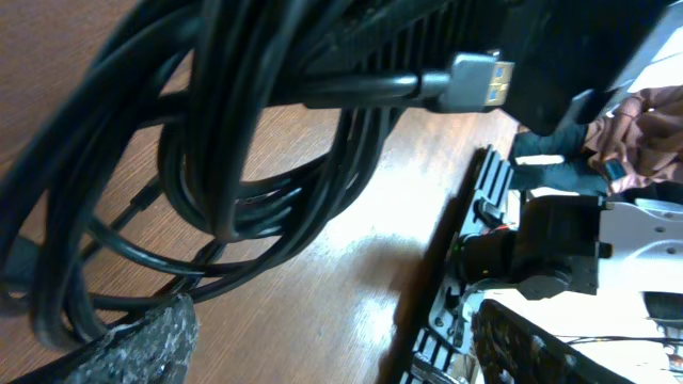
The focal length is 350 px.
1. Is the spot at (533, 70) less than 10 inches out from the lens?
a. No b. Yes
b.
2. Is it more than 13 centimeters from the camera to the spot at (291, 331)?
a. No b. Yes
b.
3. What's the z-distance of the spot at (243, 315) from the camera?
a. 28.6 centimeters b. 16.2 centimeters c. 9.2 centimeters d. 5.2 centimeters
a.
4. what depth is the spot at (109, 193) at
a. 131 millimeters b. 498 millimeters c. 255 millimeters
c.
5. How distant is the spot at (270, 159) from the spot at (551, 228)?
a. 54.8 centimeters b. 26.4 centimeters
b.
